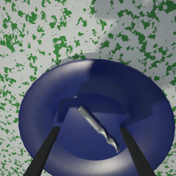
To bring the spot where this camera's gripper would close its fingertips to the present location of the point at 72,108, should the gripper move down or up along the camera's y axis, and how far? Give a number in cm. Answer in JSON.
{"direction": "up", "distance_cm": 2.7}

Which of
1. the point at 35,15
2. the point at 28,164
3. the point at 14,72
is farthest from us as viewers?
the point at 28,164

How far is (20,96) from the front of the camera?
144 millimetres

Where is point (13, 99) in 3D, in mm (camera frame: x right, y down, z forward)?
(-106, 16, 147)

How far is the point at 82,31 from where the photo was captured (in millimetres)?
114

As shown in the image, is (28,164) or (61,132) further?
(28,164)

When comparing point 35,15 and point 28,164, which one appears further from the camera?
point 28,164

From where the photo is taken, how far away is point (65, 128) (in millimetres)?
149

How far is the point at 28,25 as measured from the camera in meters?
0.12

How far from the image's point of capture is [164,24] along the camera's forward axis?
0.346 feet

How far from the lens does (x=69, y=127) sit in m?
0.15

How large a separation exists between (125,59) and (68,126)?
0.384 ft

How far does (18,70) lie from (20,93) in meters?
0.03

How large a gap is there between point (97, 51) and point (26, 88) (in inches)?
4.18

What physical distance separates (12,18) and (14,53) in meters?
0.04

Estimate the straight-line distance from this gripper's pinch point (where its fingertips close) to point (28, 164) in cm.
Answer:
14.2

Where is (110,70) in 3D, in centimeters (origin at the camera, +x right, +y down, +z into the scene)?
(2.4, -1.8, 10.9)

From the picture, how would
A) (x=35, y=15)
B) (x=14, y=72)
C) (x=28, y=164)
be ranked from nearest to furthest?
(x=35, y=15) → (x=14, y=72) → (x=28, y=164)

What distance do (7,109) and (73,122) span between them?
10.1cm

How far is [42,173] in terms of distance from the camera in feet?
0.62

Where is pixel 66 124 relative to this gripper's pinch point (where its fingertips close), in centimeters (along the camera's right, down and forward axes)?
(-3.3, -0.2, 0.8)

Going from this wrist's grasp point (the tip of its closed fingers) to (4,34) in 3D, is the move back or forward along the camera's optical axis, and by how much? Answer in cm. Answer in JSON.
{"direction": "back", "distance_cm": 1.8}

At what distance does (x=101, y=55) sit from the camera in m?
0.12

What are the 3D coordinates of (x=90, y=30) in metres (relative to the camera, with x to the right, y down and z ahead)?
(0.003, -0.062, 0.113)

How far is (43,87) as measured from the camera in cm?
12.1

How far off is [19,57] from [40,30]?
4.2cm

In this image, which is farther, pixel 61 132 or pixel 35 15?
pixel 61 132
